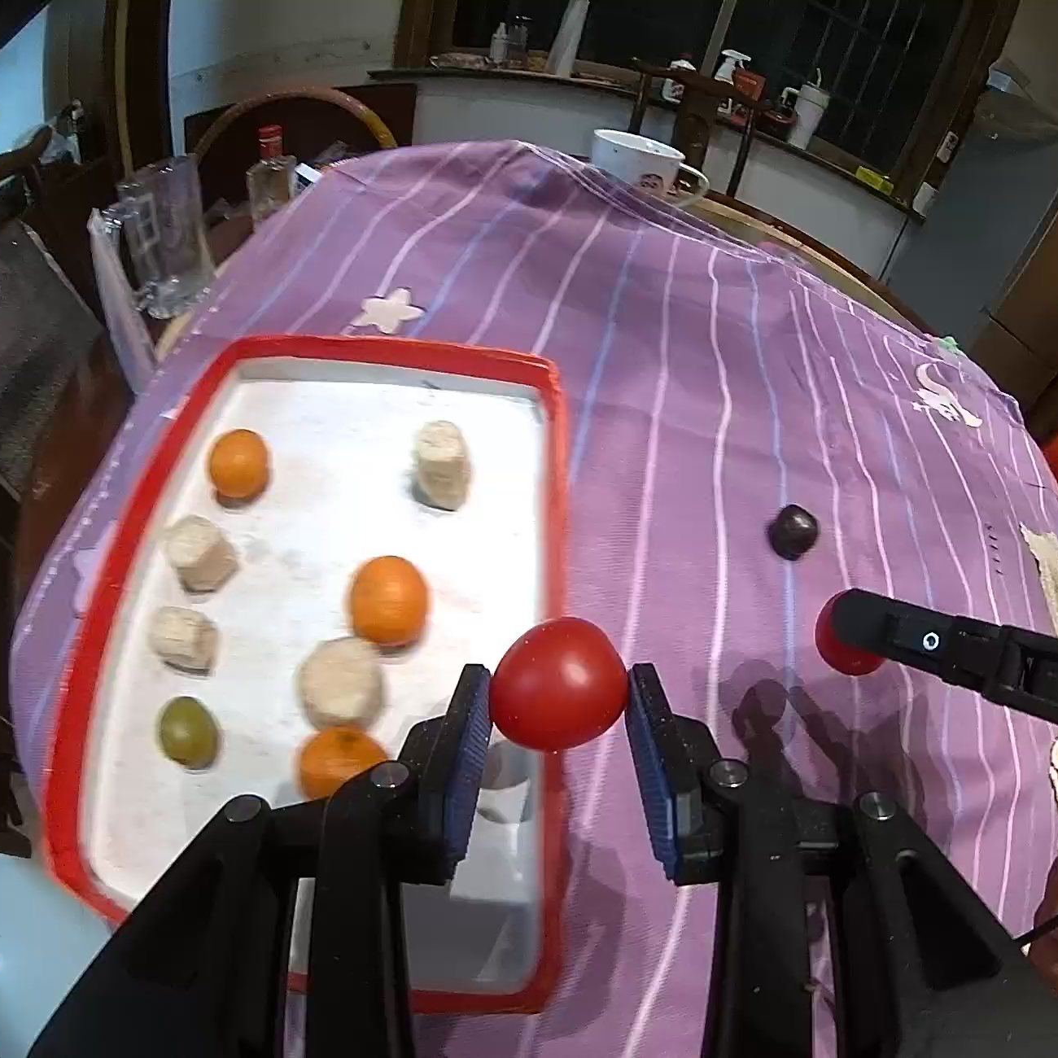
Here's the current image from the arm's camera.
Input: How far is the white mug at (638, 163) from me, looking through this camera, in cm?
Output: About 40 cm.
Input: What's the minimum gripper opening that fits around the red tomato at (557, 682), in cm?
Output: roughly 3 cm
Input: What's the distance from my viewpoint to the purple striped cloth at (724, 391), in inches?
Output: The camera is 13 in from the purple striped cloth at (724, 391).
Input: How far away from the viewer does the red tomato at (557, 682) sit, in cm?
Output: About 11 cm.
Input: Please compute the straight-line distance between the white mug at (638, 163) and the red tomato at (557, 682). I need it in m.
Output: Roughly 0.53 m in a straight line.
